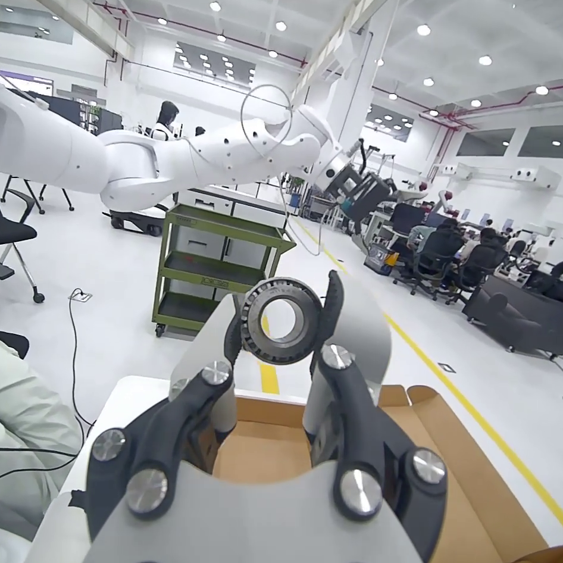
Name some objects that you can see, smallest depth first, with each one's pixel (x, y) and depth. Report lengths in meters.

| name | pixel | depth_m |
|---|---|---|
| green tool cart | [206, 256] | 1.911 |
| black office chair | [482, 262] | 3.360 |
| black office chair | [431, 265] | 3.703 |
| white air conditioner | [541, 177] | 4.185 |
| white air conditioner | [459, 171] | 5.374 |

